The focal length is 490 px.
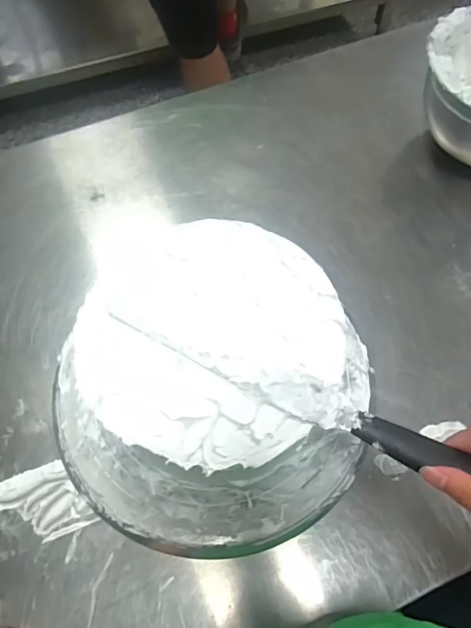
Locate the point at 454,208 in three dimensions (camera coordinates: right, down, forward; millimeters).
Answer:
(320, -154, 720)

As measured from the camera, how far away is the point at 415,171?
0.746 meters

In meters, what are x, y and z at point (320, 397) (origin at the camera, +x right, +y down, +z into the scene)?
(0.059, 0.058, 0.338)

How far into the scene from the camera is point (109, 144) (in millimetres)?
785

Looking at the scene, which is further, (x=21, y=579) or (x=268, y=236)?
(x=21, y=579)

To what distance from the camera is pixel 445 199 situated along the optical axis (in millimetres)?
729

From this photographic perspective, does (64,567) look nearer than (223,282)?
No

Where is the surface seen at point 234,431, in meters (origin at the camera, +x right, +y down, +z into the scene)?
(-0.001, 0.080, 0.334)

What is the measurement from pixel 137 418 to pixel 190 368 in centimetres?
5.1

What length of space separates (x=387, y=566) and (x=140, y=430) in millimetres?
330

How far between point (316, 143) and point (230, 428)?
570 millimetres

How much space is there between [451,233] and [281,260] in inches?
16.10

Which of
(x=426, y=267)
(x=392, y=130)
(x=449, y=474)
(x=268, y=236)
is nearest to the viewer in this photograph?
(x=449, y=474)

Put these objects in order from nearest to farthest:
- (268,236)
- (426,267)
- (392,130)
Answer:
(268,236), (426,267), (392,130)

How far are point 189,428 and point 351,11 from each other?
2.115 meters

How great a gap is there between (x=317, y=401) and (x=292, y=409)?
18 millimetres

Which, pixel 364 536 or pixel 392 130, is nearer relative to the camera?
pixel 364 536

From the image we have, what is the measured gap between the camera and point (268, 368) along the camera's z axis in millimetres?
350

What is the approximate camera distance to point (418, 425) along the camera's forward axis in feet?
1.864

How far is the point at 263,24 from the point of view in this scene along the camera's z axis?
206.4cm

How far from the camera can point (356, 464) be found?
0.420 metres

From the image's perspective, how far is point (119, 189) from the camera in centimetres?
74.3

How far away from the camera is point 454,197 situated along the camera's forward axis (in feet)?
2.398
